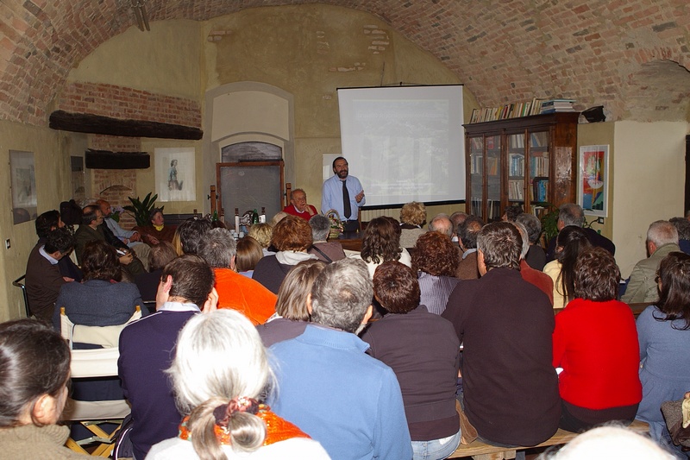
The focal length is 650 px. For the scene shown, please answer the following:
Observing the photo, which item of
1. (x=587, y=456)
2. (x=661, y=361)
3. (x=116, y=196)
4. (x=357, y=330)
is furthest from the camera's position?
(x=116, y=196)

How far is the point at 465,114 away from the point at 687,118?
12.4ft

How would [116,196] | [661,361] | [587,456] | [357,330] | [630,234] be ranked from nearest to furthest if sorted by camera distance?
1. [587,456]
2. [357,330]
3. [661,361]
4. [630,234]
5. [116,196]

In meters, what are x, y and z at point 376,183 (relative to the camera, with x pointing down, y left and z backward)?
(-0.75, -0.51, -10.55)

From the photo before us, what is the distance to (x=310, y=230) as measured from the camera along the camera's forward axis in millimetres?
4680

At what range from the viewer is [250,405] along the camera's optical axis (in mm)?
1516

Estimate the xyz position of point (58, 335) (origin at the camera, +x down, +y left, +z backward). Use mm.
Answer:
(278, 758, -1728)

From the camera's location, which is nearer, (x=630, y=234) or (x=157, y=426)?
(x=157, y=426)

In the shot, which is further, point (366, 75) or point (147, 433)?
point (366, 75)

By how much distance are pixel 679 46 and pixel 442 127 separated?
14.1 ft

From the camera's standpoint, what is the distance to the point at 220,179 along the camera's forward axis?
38.2 feet

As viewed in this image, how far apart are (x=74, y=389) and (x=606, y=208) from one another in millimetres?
6895

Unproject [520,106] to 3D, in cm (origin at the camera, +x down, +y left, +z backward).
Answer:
(-178, -253, -941)

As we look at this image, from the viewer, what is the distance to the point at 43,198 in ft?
25.0

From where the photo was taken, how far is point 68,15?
6852mm

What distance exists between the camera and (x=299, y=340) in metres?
2.22

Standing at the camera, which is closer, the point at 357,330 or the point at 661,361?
the point at 357,330

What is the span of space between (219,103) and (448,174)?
13.6 ft

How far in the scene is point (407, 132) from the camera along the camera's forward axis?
10562 mm

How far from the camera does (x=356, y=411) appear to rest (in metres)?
2.13

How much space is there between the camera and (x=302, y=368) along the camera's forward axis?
7.06 ft

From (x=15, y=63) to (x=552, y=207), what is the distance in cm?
639

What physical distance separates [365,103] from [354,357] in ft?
27.9
